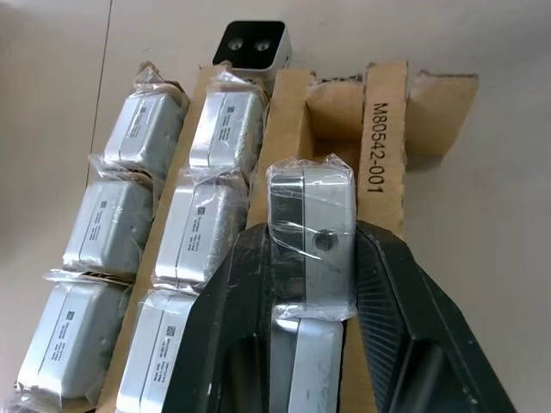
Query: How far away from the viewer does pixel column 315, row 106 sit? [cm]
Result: 16.0
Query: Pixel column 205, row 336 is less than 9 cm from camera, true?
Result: Yes.
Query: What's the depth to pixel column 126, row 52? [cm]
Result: 24.3
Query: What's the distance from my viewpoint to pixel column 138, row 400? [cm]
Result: 11.3
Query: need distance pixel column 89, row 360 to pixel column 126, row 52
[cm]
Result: 21.0
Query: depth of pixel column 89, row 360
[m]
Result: 0.127
